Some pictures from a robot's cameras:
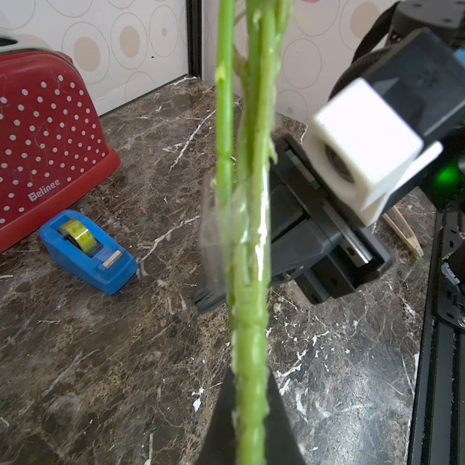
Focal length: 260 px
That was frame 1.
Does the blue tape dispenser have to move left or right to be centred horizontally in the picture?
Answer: right
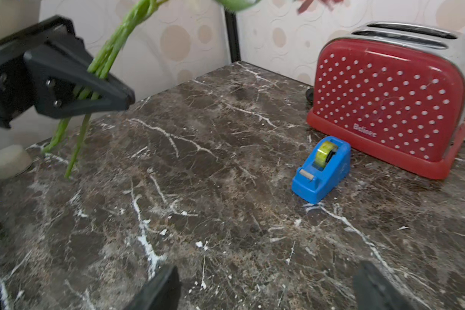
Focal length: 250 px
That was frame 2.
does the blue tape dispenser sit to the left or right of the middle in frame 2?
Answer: right
